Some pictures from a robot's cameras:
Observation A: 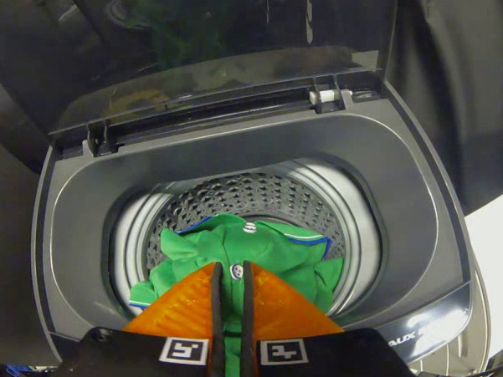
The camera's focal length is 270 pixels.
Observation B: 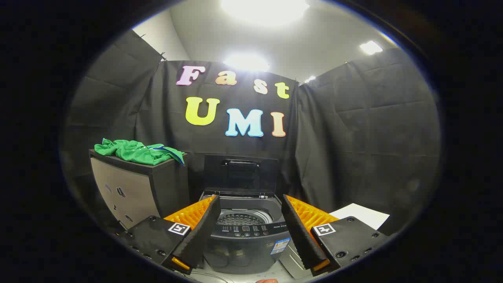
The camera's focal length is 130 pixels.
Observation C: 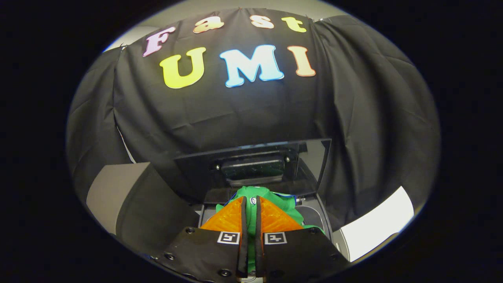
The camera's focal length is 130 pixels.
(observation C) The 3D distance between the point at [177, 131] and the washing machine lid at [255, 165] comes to 70.8 centimetres.
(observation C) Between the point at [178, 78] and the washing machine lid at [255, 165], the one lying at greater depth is the point at [178, 78].
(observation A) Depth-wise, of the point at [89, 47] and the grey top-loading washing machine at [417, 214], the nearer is the point at [89, 47].
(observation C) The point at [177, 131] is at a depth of 72.6 centimetres.
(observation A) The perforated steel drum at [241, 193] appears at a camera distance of 30.0 centimetres.
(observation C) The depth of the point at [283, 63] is 63.1 centimetres.
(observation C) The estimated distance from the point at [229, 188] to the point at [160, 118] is 74.2 centimetres.
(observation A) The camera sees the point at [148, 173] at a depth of 27.2 centimetres.
